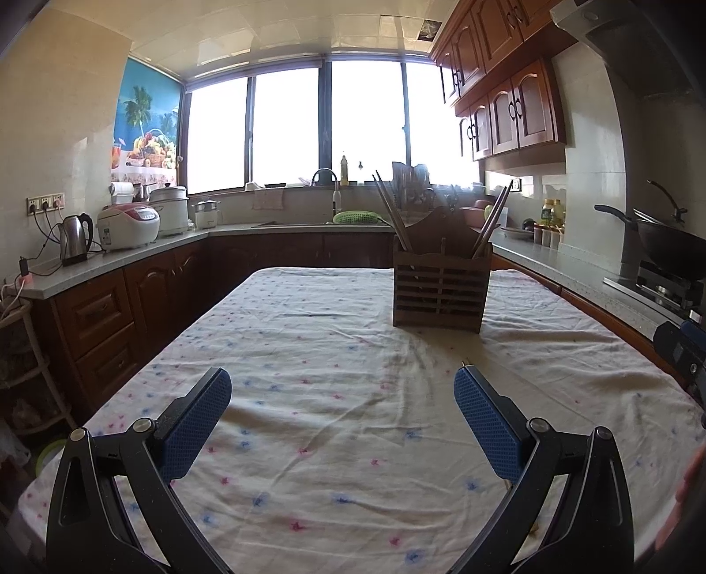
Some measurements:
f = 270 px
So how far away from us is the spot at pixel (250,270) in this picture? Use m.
It's about 1.530 metres away.
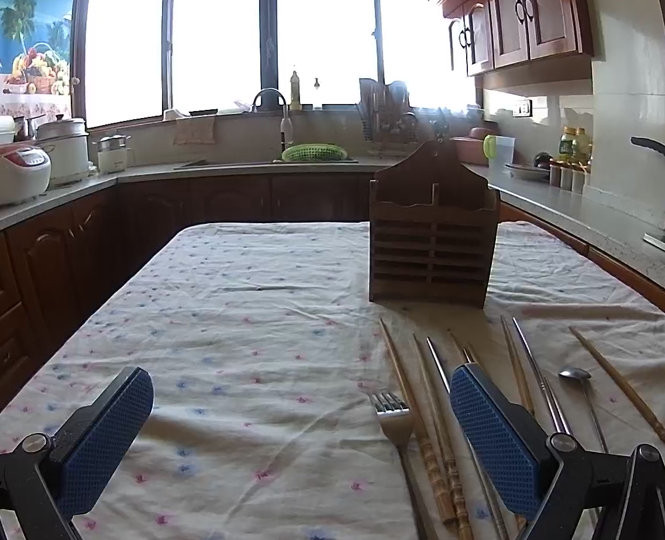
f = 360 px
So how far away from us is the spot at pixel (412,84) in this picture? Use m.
It's about 1.940 metres away.
